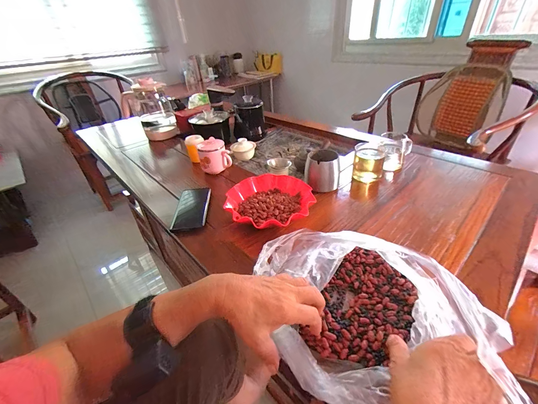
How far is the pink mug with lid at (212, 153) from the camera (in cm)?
75.4
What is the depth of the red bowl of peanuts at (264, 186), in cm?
56.9
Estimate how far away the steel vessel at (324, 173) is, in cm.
63.5
